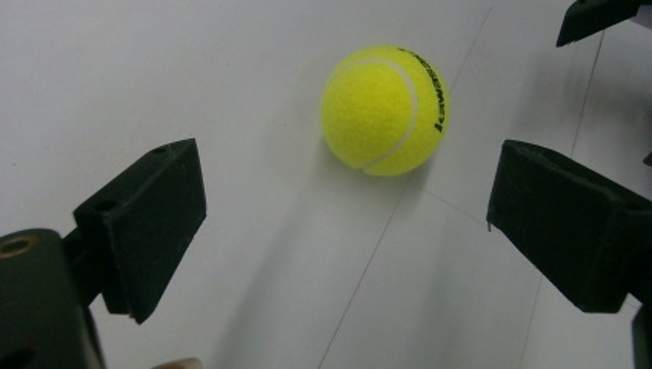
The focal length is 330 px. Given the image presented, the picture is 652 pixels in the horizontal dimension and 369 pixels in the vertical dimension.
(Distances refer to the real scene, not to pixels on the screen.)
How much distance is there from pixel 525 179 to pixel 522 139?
174 mm

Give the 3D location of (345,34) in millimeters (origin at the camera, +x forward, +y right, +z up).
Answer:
(246, 15, 111)

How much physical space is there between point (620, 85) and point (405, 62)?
23.0 cm

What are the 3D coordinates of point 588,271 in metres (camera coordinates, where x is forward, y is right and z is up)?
(0.066, 0.053, -0.017)

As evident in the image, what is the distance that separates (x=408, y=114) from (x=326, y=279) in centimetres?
9.1

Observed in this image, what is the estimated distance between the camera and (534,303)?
0.601ft

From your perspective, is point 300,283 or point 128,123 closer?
point 300,283

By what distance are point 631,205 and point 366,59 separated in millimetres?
120

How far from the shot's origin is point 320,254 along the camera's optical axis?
0.176 metres

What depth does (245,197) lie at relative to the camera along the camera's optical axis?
183mm

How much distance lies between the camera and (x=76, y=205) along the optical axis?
0.168 m

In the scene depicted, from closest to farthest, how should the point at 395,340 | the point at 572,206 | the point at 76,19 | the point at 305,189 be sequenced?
the point at 572,206 → the point at 395,340 → the point at 305,189 → the point at 76,19

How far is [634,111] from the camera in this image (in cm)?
25.5

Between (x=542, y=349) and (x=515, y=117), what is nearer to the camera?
(x=542, y=349)

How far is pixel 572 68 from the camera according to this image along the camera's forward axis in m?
0.265

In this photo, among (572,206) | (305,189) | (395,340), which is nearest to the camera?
(572,206)

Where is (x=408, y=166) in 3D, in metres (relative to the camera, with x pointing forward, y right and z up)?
(0.167, 0.042, 0.009)

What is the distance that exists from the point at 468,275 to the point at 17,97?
10.73 inches

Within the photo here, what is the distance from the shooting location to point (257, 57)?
0.224 m

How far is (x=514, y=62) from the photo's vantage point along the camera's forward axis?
0.848ft

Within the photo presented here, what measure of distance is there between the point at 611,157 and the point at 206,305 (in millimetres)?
280

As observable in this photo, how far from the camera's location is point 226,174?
0.187 metres

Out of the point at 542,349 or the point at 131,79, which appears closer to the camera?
the point at 542,349
